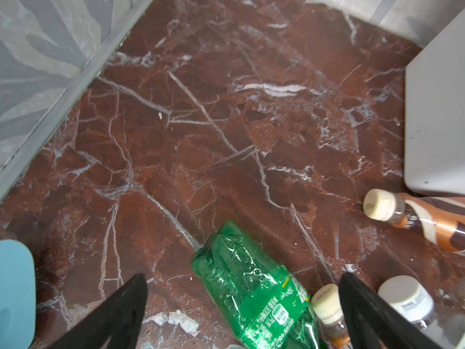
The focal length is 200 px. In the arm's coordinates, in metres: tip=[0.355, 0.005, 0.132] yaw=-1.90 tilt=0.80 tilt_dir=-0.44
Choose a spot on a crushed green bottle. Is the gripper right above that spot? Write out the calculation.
Crushed green bottle: pixel (260, 298)
Going straight down, the gripper lands at: (232, 269)
Offset right in the picture ≈ 0.026 m
Offset up in the picture ≈ -0.023 m
Picture right, in the arm's axes = (cos(yaw), sin(yaw)) = (cos(-1.90), sin(-1.90)) = (-0.323, -0.946)
Picture up, in the arm's axes = (-sin(yaw), cos(yaw)) = (0.946, -0.323)
Move = offset right · picture right + offset up · picture up = 0.026 · (-0.323, -0.946) + (-0.023) · (0.946, -0.323) = (-0.030, -0.017) m
Target = tip + move = (0.355, 0.005) + (-0.030, -0.017) = (0.325, -0.012) m
Distance to move = √((-0.030)² + (-0.017)²) = 0.034 m
Lined up (within 0.02 m)? 0.034 ≥ 0.02, so no
